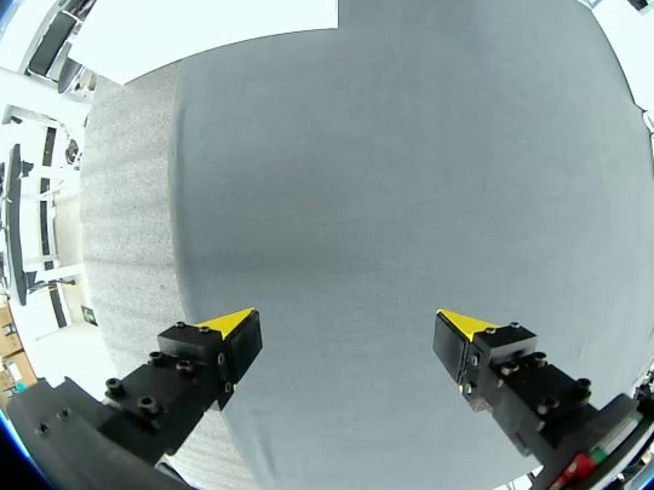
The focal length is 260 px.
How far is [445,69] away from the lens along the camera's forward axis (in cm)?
23.8

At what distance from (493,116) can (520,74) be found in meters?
0.108

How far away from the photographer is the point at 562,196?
24.0 centimetres

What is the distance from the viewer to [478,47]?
227 mm

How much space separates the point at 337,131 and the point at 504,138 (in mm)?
210

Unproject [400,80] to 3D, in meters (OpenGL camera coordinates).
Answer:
(0.083, 0.192, -0.247)

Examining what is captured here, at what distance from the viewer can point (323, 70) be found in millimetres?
253

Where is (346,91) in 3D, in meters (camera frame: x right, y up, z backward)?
(0.020, 0.175, -0.254)

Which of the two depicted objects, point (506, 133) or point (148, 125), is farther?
point (148, 125)

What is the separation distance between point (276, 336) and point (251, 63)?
0.346 meters

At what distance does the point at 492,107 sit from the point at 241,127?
31.3cm

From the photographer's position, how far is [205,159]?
278 millimetres

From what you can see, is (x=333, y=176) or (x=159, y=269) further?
(x=159, y=269)

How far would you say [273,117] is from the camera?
265mm

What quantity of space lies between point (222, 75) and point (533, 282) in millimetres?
499

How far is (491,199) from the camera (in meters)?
0.253

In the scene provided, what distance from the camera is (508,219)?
0.831ft

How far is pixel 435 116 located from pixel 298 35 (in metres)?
0.205

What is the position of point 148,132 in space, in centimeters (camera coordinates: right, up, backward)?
(-26.6, 15.6, -28.1)

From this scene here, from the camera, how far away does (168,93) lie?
0.272 m

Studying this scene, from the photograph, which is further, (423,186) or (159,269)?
(159,269)
